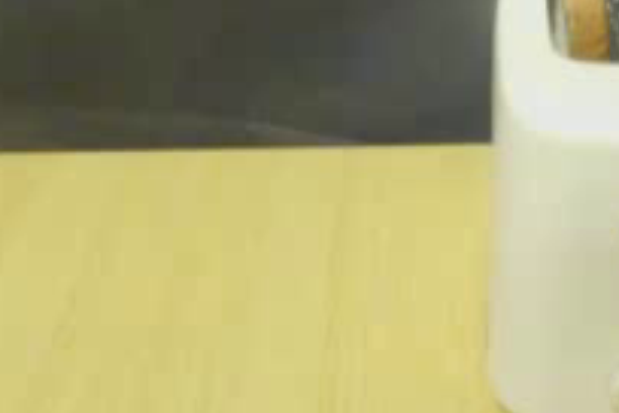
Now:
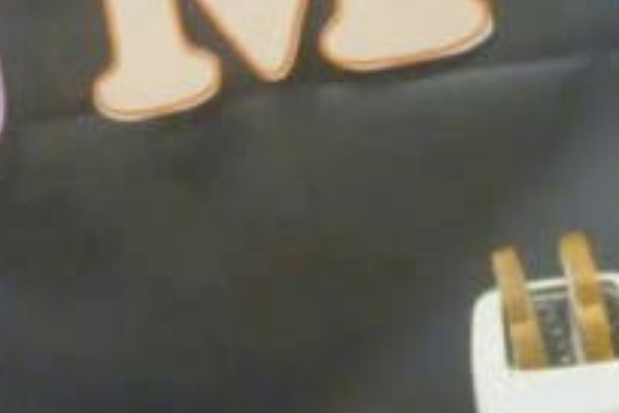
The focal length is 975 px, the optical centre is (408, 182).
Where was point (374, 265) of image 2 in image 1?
out of view
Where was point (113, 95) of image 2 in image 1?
out of view
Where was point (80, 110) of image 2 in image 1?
out of view
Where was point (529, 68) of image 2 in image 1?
out of view
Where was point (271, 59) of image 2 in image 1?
out of view
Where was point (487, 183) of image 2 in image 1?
out of view
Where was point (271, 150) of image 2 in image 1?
out of view
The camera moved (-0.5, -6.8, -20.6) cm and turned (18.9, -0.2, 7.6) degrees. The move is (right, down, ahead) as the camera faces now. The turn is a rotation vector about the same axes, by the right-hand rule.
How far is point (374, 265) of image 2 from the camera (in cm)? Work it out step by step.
In image 1: out of view, so can't triangulate
Estimated depth ~ 87.5 cm
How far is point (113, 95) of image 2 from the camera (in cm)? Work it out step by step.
In image 1: out of view, so can't triangulate
Estimated depth ~ 84.8 cm
